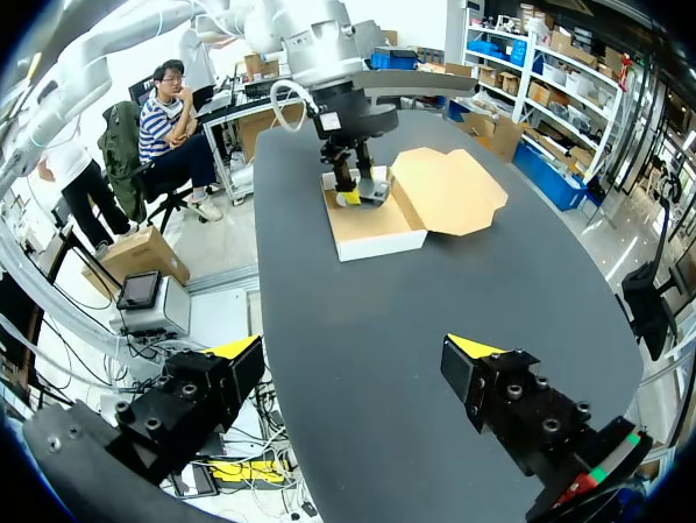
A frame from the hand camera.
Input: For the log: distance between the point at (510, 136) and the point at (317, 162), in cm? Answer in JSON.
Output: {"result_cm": 224.6}
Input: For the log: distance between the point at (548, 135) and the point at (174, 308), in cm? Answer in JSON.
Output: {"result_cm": 376.4}
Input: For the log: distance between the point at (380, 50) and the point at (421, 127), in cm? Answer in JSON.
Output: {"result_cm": 182.1}
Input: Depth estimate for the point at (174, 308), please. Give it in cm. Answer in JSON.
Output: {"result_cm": 89.8}
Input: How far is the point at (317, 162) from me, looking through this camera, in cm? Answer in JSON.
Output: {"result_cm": 57.8}
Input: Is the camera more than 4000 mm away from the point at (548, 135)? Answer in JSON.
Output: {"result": false}
